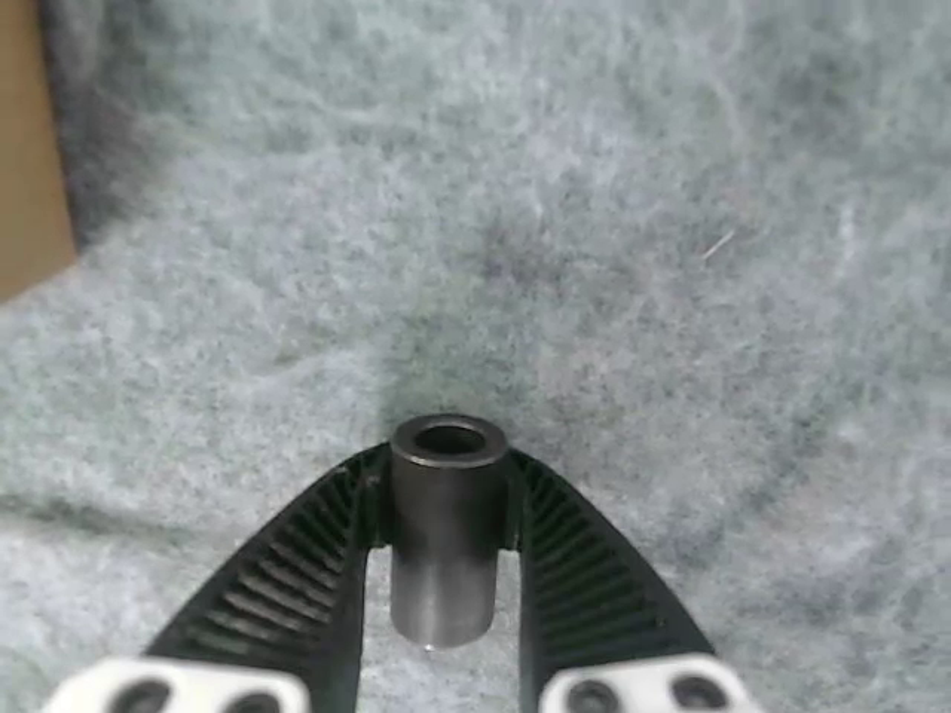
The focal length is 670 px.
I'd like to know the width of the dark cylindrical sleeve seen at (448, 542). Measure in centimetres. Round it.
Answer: 2 cm
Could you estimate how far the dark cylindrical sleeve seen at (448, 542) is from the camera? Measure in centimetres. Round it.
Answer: 11 cm
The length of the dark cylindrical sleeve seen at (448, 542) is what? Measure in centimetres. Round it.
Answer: 4 cm
